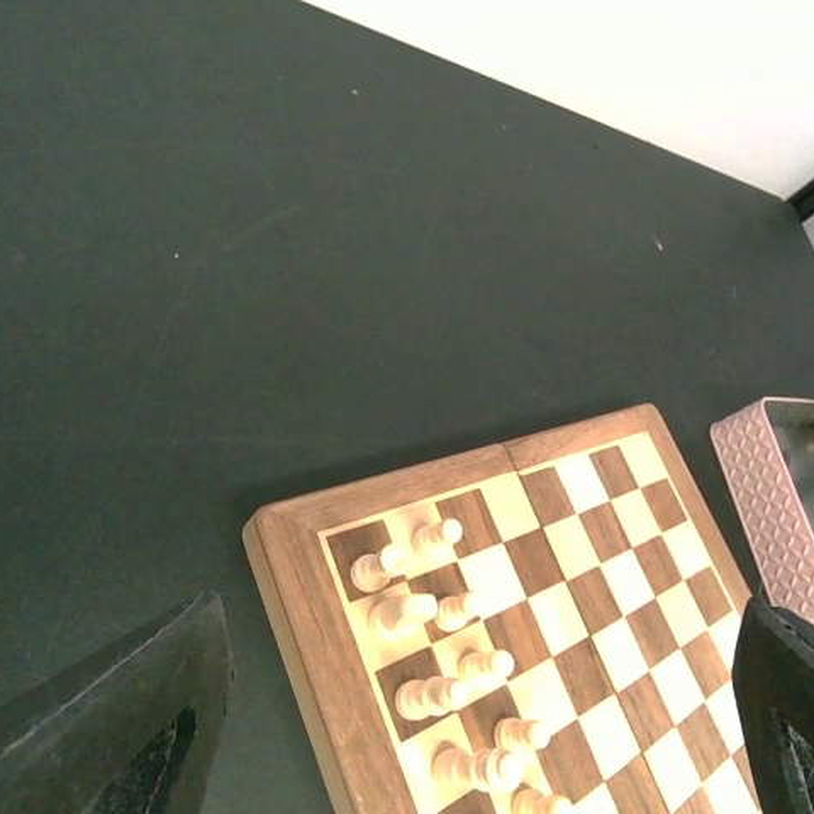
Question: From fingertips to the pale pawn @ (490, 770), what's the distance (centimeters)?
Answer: 20.8 cm

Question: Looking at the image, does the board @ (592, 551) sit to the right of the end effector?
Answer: Yep

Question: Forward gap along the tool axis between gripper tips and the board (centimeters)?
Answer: 23.0 cm

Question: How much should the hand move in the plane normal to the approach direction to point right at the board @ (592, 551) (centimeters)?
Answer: 5.8 cm right / 15.9 cm down

